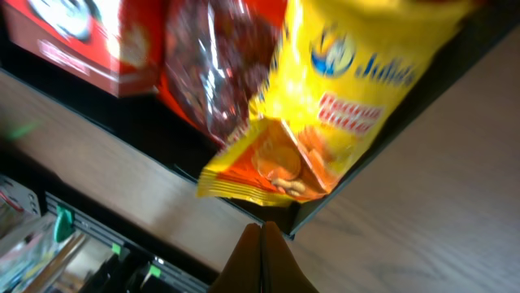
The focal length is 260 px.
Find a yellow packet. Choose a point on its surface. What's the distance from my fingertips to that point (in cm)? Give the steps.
Where the fingertips would meet: at (257, 242), depth ≈ 9.5 cm
Yellow packet: at (360, 45), depth ≈ 7.7 cm
Forward = object depth − fingertip depth = 7.7 − 9.5 = -1.8 cm
Right of the fingertips ≈ 3.0 cm
Down from the fingertips ≈ -6.4 cm
Straight-line distance = √(forward² + right² + down²) = √((-1.8)² + 3.0² + (-6.4)²) = 7.3 cm
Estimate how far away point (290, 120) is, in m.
0.11
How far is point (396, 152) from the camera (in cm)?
18.8
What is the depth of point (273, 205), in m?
0.15
